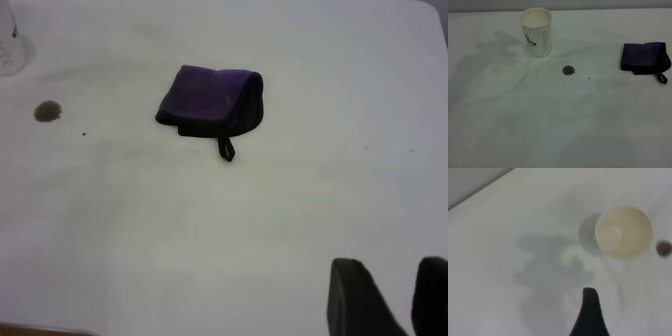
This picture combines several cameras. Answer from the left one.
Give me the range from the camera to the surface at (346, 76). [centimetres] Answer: That's 61.3 centimetres.
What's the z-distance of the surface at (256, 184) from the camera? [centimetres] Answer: 52.8 centimetres or so.
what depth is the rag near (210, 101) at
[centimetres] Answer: 58.0 centimetres, roughly.
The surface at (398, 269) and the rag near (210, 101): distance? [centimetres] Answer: 31.1 centimetres or so.
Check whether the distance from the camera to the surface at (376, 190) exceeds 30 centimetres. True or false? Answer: true
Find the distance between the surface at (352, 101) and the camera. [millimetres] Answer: That's 591 millimetres.
